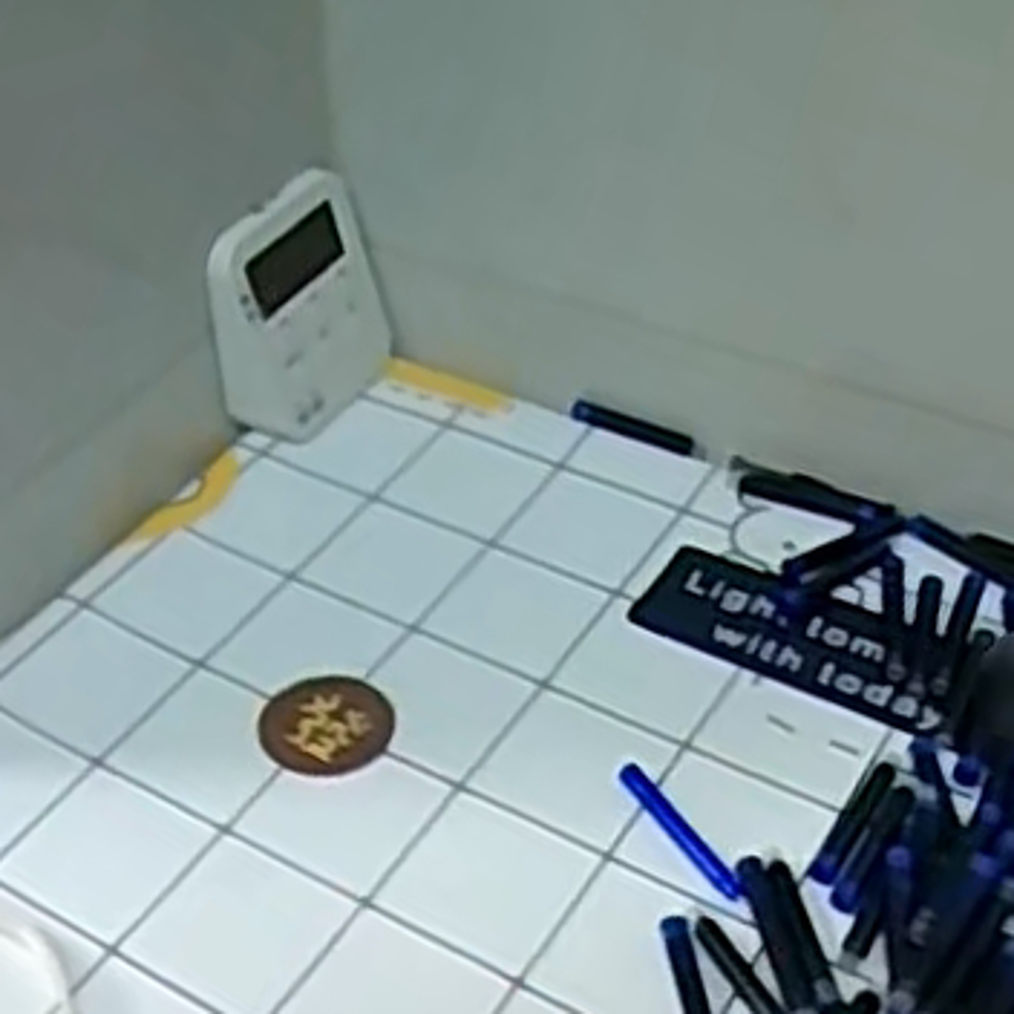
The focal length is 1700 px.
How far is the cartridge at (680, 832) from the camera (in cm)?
47.0
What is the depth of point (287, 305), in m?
0.615
